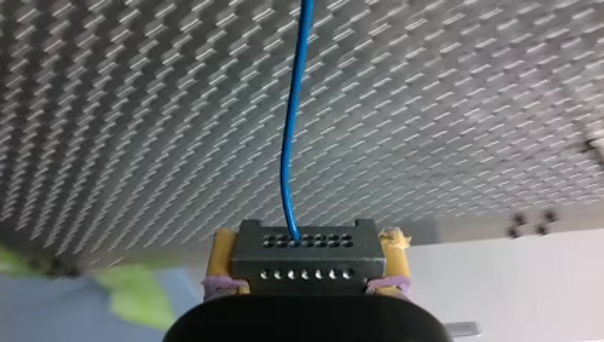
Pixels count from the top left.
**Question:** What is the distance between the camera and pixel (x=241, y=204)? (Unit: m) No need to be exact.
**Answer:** approximately 0.37 meters

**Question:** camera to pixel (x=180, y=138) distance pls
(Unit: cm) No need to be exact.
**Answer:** approximately 29 centimeters

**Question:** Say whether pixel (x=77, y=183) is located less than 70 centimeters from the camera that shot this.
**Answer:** yes

